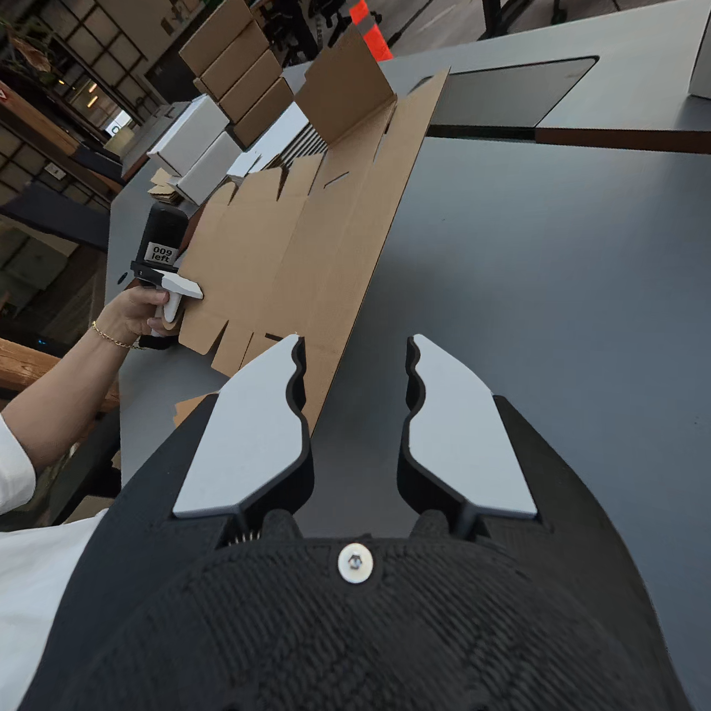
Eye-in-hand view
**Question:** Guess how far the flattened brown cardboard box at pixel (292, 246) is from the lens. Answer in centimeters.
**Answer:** Roughly 27.2 centimeters.

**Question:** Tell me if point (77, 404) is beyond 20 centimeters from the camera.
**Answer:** Yes.

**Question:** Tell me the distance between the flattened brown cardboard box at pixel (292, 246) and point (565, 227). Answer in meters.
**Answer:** That's roughly 0.222 meters.

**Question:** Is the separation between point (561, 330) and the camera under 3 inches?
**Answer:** No.

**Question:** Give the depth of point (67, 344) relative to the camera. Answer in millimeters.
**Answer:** 3451 millimeters from the camera.

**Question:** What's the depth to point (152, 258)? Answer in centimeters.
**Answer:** About 43.3 centimeters.

